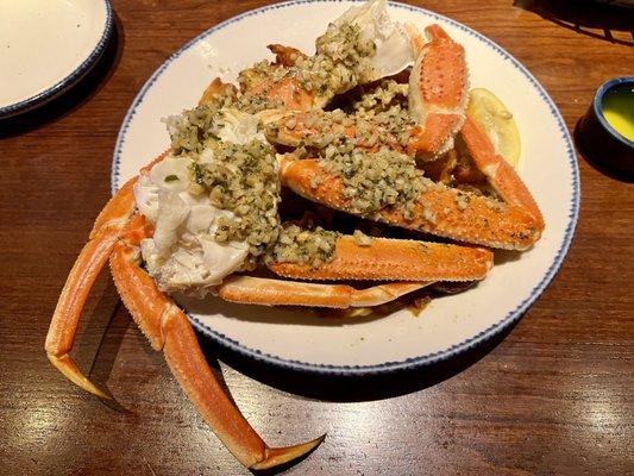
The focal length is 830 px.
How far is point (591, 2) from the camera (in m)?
0.599
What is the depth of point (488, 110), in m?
0.500
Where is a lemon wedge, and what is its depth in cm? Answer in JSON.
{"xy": [495, 123], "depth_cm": 49.6}
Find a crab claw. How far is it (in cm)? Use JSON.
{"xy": [438, 93], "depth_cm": 45.6}
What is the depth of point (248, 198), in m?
0.418
